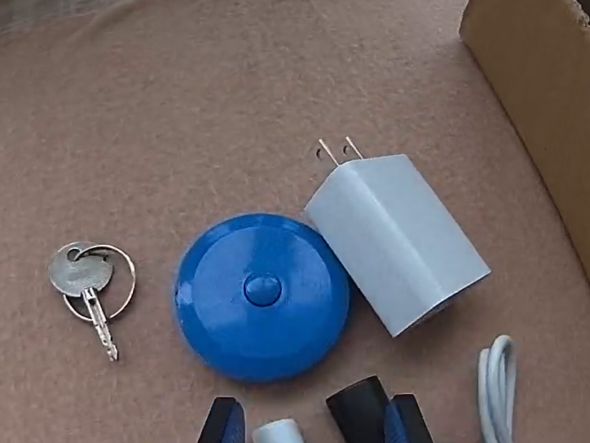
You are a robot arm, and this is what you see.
Please work out how wide the blue disc at (x=264, y=286) is. A rough figure will do.

48 millimetres

Quick one: depth of the cardboard box at (x=576, y=24)? A rough figure will do.

126 millimetres

depth from camera for the blue disc at (x=264, y=286)
A rough figure will do.

136 millimetres

